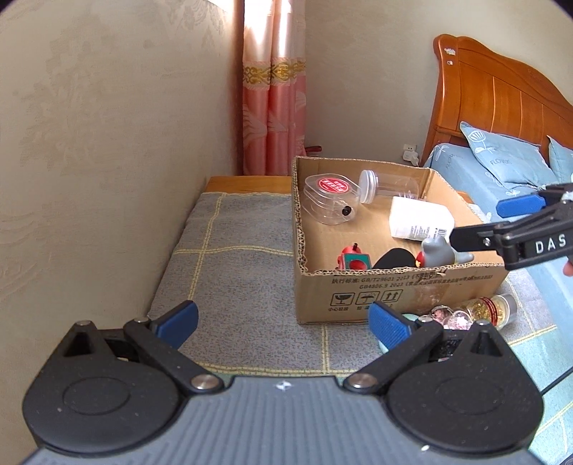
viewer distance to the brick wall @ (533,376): no brick wall in view
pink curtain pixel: (275,107)
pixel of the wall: (107,143)
